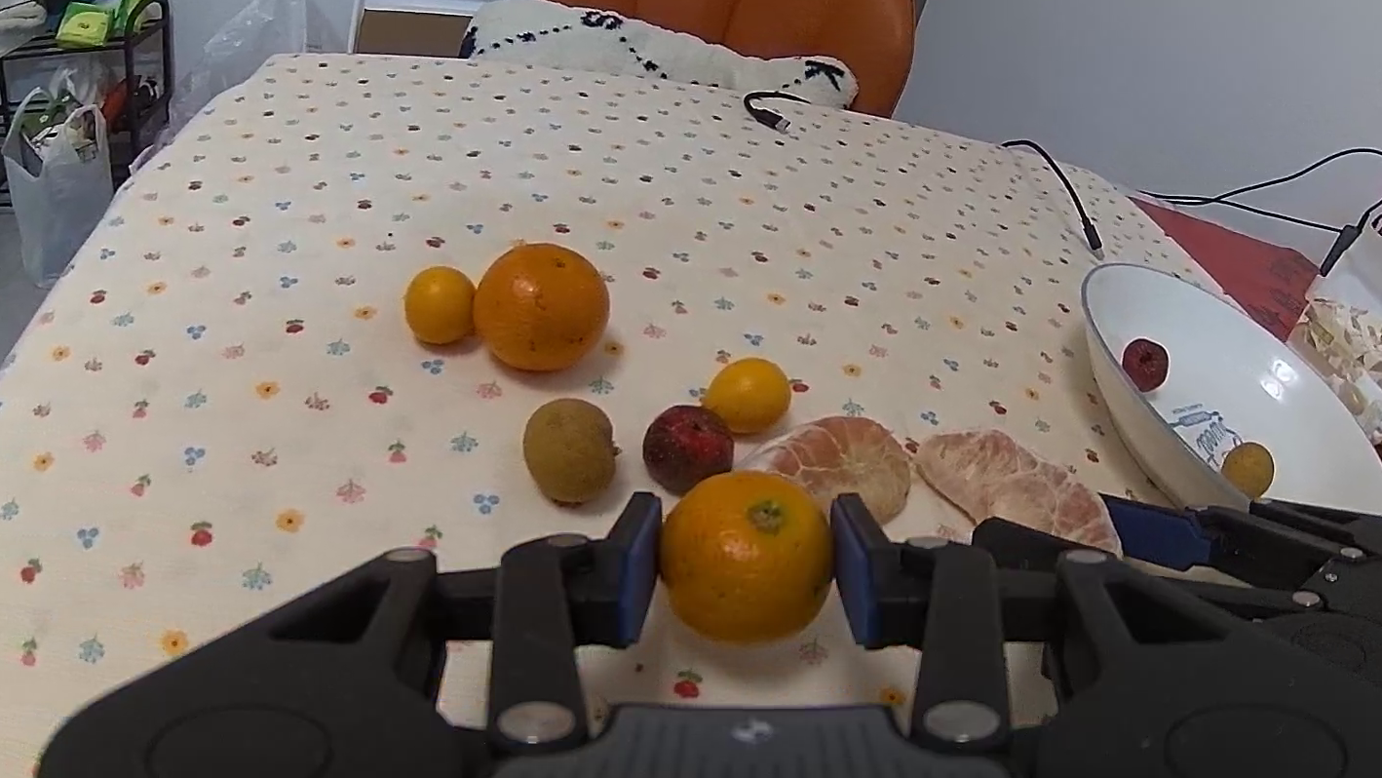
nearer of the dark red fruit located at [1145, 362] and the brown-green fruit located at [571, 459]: brown-green fruit
